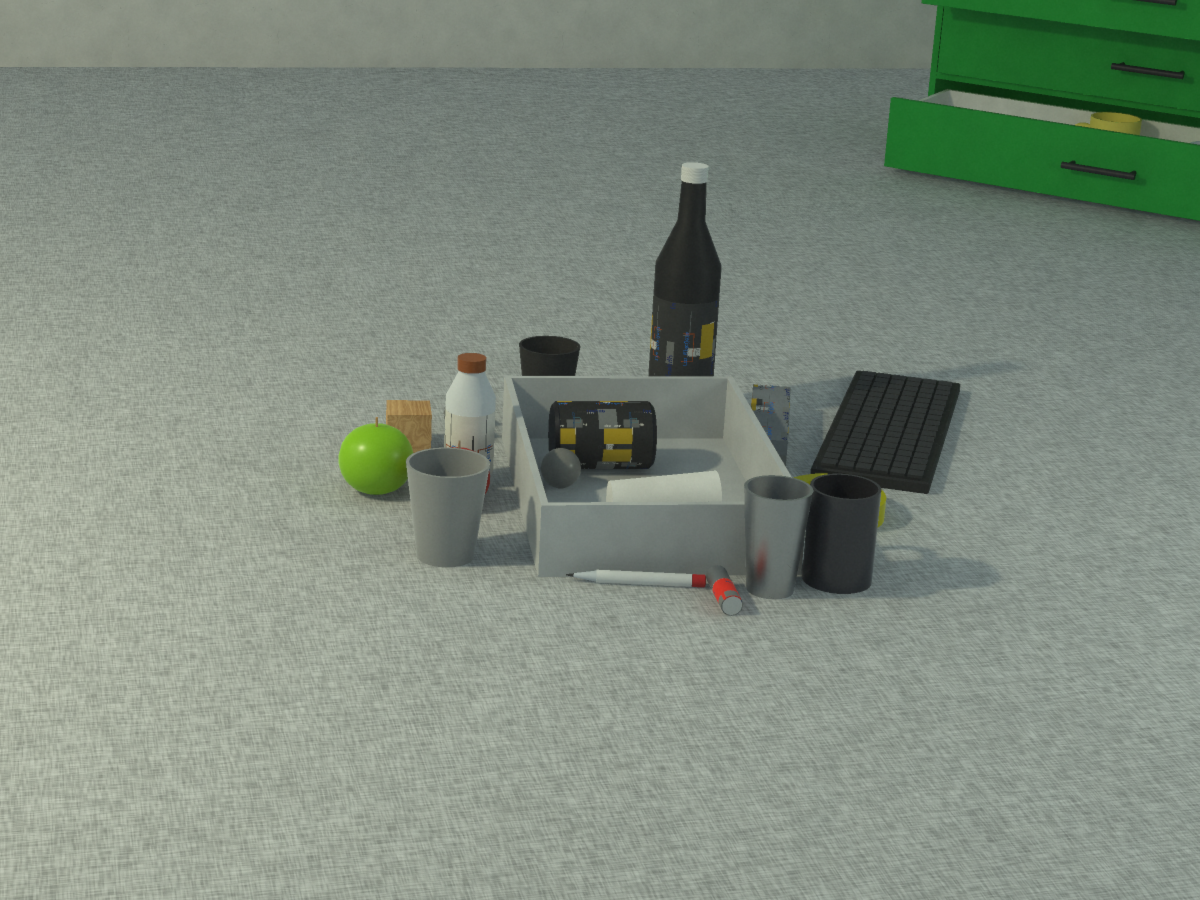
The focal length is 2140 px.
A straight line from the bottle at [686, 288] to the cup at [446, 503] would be 0.51 meters long.
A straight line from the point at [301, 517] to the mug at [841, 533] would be 0.55 meters long.
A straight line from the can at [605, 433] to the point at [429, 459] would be 0.26 meters long.
